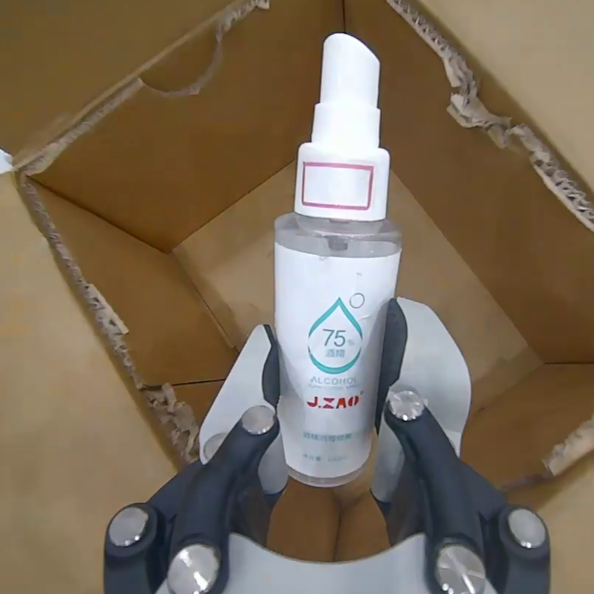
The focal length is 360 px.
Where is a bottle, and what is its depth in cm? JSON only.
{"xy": [339, 245], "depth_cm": 10.0}
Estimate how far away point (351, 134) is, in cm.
9.8
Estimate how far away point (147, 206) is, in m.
0.283
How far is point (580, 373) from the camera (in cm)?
24.5
